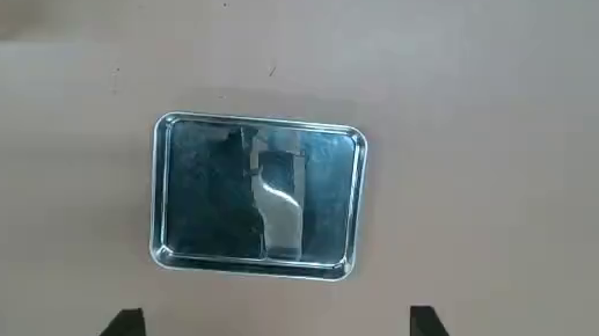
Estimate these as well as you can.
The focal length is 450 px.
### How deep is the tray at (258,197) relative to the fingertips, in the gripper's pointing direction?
about 42.0 cm

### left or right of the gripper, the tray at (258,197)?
left

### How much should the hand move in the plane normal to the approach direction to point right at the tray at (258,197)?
5.4 cm to the left, 5.2 cm down

